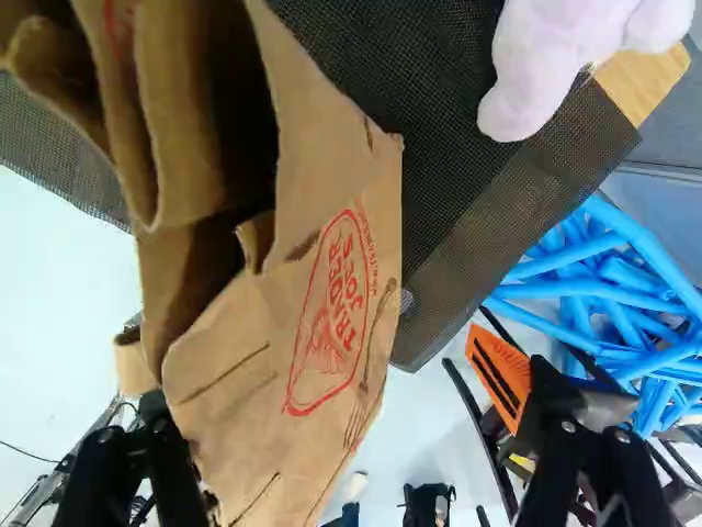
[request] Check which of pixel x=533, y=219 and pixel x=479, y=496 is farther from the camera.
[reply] pixel x=479, y=496
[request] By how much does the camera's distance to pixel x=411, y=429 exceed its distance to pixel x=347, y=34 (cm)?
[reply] 128.4 centimetres
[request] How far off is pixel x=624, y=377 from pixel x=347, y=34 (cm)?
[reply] 149.7 centimetres
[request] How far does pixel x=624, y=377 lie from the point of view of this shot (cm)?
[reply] 104.5 centimetres
